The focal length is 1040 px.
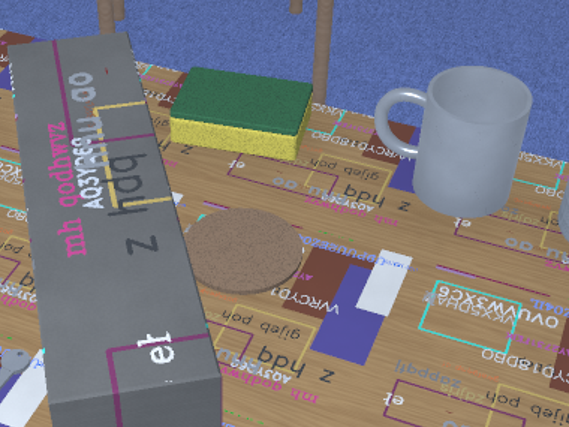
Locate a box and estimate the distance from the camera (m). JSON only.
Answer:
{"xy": [125, 376], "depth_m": 0.294}

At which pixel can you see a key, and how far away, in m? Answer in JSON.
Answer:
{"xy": [6, 372], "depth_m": 0.642}

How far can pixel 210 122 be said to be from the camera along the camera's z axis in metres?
0.807

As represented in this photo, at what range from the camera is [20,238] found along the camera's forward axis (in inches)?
29.11

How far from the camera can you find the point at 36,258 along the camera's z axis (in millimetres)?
329

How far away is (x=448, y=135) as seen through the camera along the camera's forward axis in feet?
2.412

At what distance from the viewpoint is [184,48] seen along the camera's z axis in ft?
7.073
